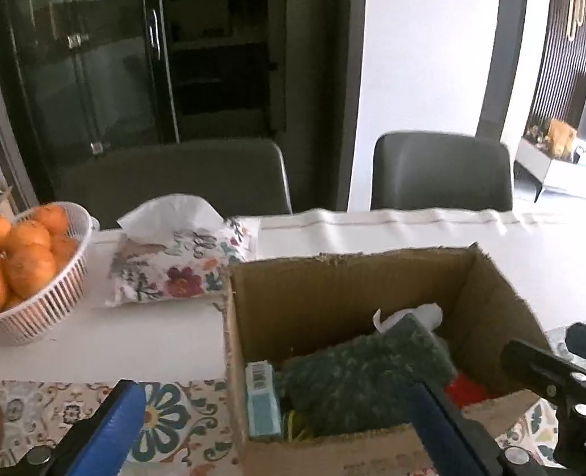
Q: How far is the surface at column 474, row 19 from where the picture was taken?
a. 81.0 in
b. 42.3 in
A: b.
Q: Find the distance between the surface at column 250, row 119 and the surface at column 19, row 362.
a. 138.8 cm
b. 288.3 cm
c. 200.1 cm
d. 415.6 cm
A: a.
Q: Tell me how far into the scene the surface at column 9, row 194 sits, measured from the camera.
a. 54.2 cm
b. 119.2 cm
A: b.
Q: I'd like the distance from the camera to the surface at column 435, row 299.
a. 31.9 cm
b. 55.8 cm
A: a.
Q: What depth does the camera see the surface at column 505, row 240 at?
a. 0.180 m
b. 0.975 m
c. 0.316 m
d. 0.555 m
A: d.
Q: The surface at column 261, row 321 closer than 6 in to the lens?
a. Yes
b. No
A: b.
